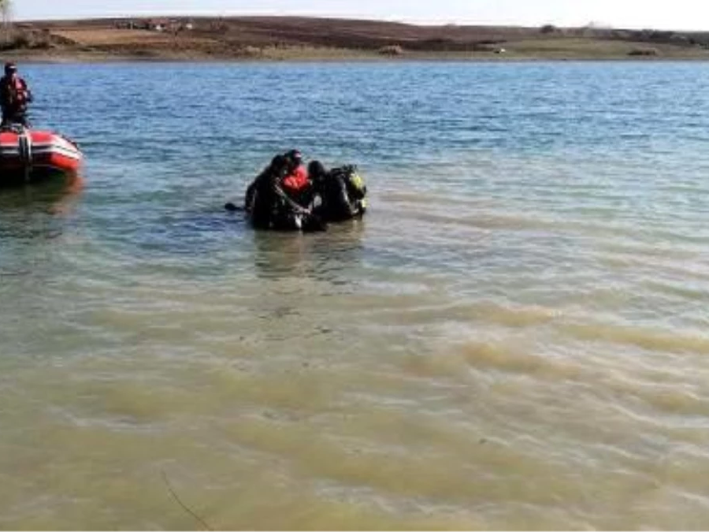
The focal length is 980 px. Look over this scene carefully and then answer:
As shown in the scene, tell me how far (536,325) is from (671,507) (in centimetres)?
365

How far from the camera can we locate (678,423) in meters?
7.04

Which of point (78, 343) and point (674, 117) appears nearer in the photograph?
point (78, 343)

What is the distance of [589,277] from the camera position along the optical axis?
11.2 meters

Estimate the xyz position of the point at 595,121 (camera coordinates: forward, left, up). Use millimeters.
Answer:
(32273, -7885, 4709)

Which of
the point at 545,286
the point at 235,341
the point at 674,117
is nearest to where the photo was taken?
the point at 235,341

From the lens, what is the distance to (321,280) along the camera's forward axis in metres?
11.3

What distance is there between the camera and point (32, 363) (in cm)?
817

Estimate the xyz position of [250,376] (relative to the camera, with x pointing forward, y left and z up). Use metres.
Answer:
(7.96, 0.85, -0.89)

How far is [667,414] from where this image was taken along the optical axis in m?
7.21

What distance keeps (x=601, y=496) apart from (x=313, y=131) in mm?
23960

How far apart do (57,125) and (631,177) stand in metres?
19.2

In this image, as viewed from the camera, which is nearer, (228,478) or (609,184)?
(228,478)

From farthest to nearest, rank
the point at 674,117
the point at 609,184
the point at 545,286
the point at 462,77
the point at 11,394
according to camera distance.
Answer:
the point at 462,77
the point at 674,117
the point at 609,184
the point at 545,286
the point at 11,394

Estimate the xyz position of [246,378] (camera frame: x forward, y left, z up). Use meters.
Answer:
(7.90, 0.87, -0.91)

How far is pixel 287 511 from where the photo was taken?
5728mm

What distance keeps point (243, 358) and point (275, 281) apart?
9.40ft

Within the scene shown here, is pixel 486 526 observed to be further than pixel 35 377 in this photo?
No

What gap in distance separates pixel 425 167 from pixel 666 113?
17.7 metres

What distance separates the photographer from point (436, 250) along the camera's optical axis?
12724 millimetres

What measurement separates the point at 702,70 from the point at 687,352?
74.8 m

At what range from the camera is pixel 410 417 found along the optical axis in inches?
280

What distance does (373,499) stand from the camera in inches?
232
